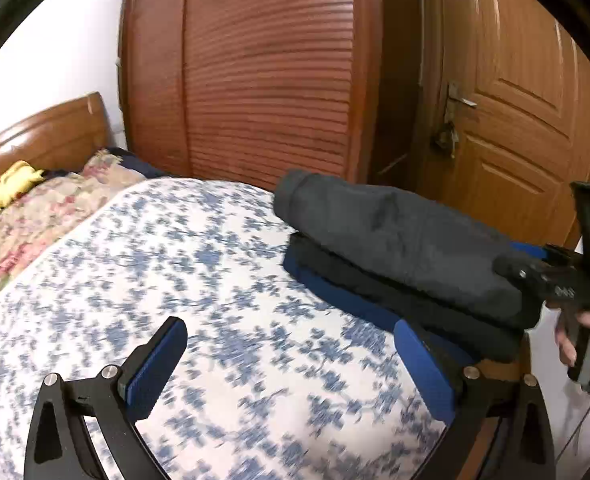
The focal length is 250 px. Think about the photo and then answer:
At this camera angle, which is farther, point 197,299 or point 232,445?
point 197,299

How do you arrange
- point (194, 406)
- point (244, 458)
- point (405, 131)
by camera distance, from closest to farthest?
point (244, 458)
point (194, 406)
point (405, 131)

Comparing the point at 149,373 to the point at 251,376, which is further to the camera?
the point at 251,376

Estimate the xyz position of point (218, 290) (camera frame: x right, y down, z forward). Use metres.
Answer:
(-0.127, 0.084, 0.395)

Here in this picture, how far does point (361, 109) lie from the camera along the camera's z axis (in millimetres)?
454

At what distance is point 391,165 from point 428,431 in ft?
2.245

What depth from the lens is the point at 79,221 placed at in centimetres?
57.4

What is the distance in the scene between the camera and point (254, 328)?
13.30 inches

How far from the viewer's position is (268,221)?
52.3 cm

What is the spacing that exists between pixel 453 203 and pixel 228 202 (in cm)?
85.3

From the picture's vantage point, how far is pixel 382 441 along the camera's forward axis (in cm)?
19.2

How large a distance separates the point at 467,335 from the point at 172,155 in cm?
116.0

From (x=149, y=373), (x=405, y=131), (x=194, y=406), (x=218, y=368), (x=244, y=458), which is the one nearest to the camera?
(x=149, y=373)

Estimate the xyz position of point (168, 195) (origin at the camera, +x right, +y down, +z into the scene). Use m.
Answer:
(-0.339, -0.124, 0.597)

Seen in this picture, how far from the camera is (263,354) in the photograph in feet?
1.004

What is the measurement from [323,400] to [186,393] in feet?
0.584

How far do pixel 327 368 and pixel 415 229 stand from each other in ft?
0.653

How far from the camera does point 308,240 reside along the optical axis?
340 mm

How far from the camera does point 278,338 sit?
0.321m

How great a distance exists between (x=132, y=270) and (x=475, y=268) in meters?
0.572

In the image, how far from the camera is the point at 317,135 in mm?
551

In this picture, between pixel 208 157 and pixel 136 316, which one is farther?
pixel 208 157

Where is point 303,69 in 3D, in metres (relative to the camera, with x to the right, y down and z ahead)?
(0.021, -0.397, 0.476)
